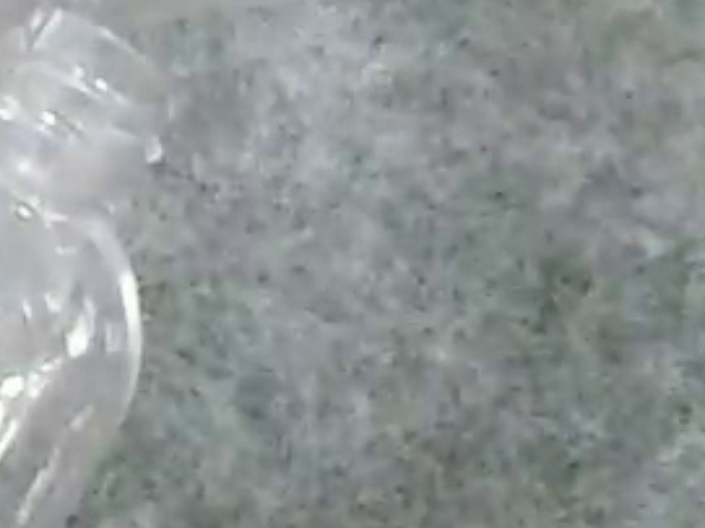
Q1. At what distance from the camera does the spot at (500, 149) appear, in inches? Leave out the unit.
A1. 5.9

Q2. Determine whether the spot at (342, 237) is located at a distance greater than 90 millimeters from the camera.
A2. yes

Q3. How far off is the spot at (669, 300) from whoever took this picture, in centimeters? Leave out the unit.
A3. 14.9

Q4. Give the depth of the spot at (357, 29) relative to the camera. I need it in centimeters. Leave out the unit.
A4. 15.0

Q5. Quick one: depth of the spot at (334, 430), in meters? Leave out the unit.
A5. 0.139

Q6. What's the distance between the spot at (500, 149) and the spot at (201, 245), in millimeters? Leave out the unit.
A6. 39

